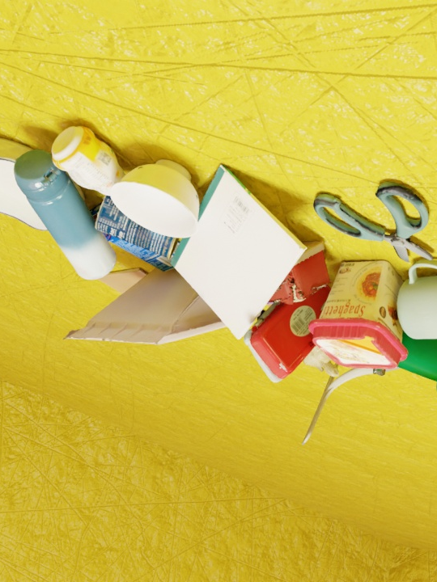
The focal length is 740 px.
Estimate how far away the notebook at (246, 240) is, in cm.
96.6
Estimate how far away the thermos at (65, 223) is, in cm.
101.8
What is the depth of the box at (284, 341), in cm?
104.3
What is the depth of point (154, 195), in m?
0.91
